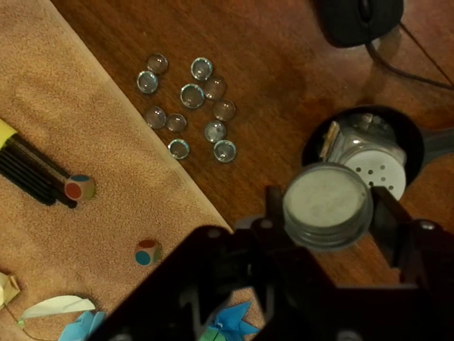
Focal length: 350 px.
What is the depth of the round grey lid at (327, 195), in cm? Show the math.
Real size ~ 4.2 cm
Opposite edges: (327, 162), (327, 250)
Size in pixels = 250 - 162 = 88 px
Depth = focal length * real size / size in pixels = 350 * 4.2 / 88 = 16.7 cm
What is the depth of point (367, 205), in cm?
16.3
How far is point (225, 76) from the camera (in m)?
0.302
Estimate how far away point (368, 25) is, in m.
0.259
